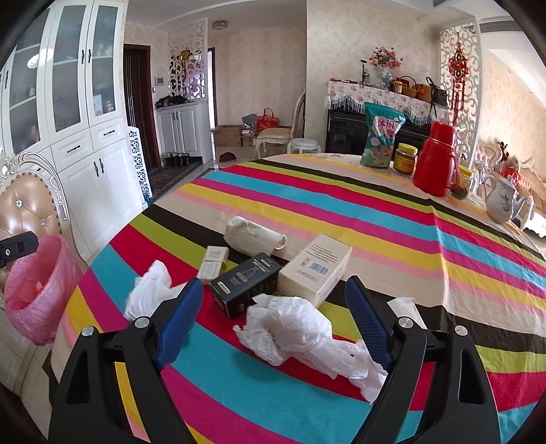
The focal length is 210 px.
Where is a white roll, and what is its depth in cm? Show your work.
Pixel: (254, 235)
Opposite edges: (225, 228), (277, 250)
Size in pixels = √((277 - 225)² + (250 - 228)²) = 56 px
Real size ≈ 8.7 cm
Depth = focal length · real size / size in pixels = 210 · 8.7 / 56 = 32.6 cm
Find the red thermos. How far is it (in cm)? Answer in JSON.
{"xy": [436, 160], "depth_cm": 48.6}
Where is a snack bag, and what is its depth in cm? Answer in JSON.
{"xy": [381, 136], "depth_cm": 60.5}
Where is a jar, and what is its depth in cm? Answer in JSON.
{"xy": [405, 158], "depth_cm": 61.6}
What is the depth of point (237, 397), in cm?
15.3
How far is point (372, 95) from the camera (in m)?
1.77
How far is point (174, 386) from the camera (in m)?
0.15
